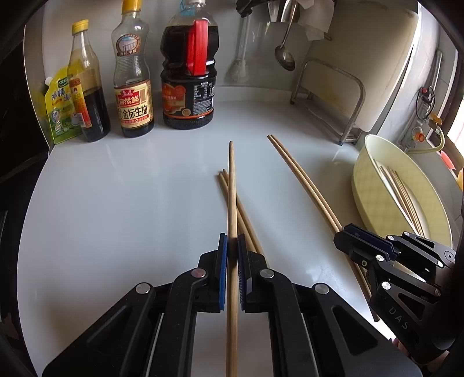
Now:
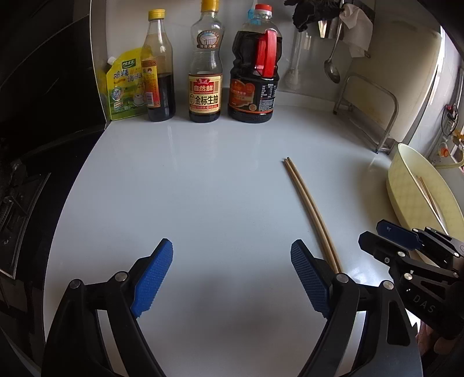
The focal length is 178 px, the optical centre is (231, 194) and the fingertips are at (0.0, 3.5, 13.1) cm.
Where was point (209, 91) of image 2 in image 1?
[135, 103]
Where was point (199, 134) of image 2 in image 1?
[136, 148]
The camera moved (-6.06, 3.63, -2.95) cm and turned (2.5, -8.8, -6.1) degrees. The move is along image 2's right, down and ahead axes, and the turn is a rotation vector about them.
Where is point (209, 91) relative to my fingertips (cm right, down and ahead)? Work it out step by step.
Same point in image 1: (135, 103)
Lens distortion: too large to triangulate
Depth by eye: about 28.2 cm
Right of the camera: about -4.1 cm
Down from the camera: about -18.5 cm
Offset = (right, down, depth) - fingertips = (-4.1, -18.5, 28.2) - (0.0, 3.5, 13.1) = (-4.1, -22.0, 15.1) cm
Between the fingers? no
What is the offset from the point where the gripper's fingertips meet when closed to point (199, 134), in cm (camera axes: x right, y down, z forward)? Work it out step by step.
Same point in image 1: (136, 148)
Lens distortion: too large to triangulate
Depth by eye: about 30.4 cm
Right of the camera: about -5.8 cm
Down from the camera: about -10.8 cm
Offset = (right, down, depth) - fingertips = (-5.8, -10.8, 30.4) - (0.0, 3.5, 13.1) = (-5.8, -14.3, 17.3) cm
Between the fingers? no
